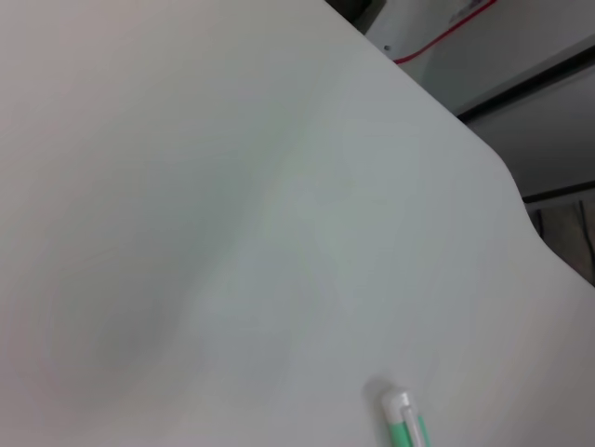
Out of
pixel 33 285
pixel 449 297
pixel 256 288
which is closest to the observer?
pixel 33 285

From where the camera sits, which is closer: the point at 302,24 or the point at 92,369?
the point at 92,369

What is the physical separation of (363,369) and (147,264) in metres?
0.109

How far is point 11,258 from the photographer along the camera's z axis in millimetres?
217

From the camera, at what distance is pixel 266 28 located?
26.9 cm

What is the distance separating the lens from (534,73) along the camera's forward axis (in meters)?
0.564

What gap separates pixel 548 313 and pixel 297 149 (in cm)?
16.3

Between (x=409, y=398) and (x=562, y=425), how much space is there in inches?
3.96

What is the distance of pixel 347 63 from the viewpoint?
0.924ft

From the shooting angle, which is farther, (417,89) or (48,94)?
(417,89)

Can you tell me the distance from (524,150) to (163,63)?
1.732 ft

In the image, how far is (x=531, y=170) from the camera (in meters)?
0.698

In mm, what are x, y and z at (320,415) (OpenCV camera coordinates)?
(7, 85, 251)

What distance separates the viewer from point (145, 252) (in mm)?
234

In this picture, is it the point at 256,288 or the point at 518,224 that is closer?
the point at 256,288

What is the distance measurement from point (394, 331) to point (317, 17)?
158 millimetres

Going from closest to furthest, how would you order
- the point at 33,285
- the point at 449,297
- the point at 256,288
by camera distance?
the point at 33,285
the point at 256,288
the point at 449,297

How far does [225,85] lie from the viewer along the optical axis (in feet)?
0.844

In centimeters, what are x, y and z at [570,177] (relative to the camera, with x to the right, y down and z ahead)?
(31.5, -5.6, 67.1)

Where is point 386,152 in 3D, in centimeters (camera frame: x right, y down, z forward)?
(4.1, -3.6, 28.3)

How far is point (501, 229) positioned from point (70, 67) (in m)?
0.223

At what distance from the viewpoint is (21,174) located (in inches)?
8.75

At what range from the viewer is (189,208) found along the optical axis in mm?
244
